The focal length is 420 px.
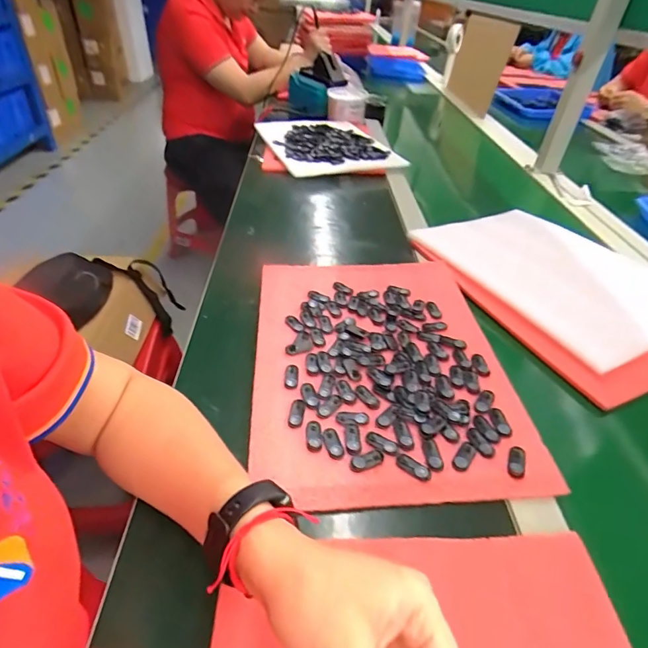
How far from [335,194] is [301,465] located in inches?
23.90

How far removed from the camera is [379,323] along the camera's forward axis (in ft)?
1.672

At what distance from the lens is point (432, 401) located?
414 mm

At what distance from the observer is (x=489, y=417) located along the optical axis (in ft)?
1.327

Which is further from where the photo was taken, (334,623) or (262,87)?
(262,87)

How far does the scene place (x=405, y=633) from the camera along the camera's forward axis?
0.200 meters

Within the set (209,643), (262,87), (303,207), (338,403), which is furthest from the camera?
(262,87)

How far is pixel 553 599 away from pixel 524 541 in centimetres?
4.0

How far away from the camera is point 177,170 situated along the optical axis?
1.785 meters

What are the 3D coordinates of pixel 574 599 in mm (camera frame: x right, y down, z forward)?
(168, 185, 285)

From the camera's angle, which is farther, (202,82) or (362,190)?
(202,82)

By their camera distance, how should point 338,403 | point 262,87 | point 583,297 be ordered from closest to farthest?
1. point 338,403
2. point 583,297
3. point 262,87

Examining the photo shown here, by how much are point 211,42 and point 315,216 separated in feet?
3.511

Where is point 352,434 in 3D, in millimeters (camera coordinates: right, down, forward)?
(26, 101, 386)

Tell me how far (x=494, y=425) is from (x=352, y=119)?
1.004 m

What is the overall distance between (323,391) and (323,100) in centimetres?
103.8

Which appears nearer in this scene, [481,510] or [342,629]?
[342,629]

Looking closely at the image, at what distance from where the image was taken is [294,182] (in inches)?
34.41

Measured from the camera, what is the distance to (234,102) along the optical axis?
1.526m

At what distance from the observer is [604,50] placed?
0.763 meters

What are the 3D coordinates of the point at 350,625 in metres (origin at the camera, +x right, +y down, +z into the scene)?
(0.012, 0.136, 0.191)

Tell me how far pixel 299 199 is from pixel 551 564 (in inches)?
29.21

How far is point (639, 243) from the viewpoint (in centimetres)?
77.1
